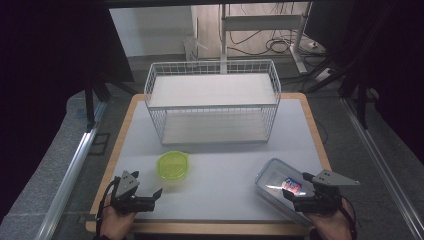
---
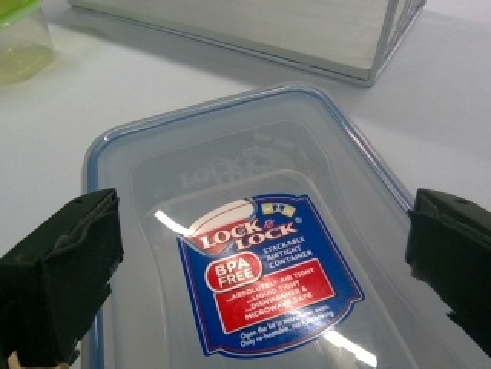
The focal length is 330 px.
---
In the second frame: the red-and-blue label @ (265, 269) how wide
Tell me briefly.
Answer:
About 5.0 cm across.
